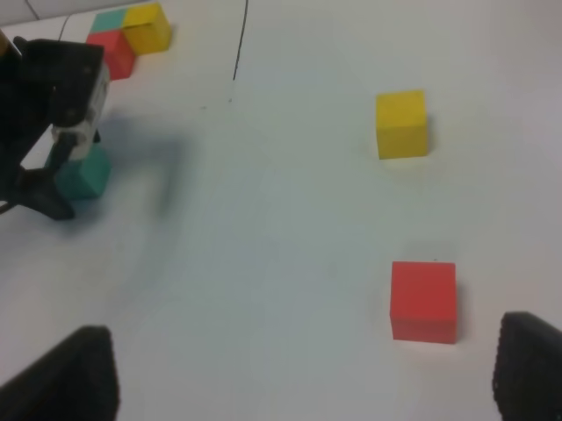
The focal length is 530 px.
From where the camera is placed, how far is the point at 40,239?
0.44m

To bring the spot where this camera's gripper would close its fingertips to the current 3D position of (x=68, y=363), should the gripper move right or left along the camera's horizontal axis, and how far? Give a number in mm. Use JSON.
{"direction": "left", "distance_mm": 41}

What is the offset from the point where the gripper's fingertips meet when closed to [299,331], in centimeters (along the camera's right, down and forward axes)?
(0.8, 4.9, 23.3)

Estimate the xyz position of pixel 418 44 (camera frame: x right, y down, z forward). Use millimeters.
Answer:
(126, -155, 500)

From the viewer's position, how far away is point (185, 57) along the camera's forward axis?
561 millimetres

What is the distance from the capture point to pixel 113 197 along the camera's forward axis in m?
0.46

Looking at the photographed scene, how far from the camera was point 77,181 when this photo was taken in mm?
440

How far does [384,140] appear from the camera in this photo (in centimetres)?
40.9

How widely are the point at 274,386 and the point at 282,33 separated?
36.5cm

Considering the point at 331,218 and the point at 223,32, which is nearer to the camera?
the point at 331,218

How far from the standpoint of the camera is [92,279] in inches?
16.03

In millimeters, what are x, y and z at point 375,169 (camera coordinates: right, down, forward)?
(73, -33, 423)

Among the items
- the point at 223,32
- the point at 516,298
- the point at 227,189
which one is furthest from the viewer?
the point at 223,32

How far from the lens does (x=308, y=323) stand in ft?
1.17

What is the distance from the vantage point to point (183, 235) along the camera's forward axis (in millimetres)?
418

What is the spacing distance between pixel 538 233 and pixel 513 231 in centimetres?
1.6

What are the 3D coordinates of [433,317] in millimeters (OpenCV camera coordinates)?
(86, 60, 307)

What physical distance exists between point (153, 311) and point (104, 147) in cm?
18.8

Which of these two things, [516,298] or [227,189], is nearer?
[516,298]

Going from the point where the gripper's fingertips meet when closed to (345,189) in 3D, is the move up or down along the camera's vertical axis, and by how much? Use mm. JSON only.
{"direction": "up", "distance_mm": 47}

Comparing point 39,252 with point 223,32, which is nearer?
point 39,252

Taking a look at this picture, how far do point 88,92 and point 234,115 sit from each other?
0.17m

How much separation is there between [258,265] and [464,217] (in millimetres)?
151

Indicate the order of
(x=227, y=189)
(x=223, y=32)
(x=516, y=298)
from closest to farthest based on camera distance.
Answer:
(x=516, y=298)
(x=227, y=189)
(x=223, y=32)

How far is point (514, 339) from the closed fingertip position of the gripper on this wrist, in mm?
46

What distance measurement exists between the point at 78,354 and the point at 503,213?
33.7cm

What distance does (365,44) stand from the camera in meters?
0.52
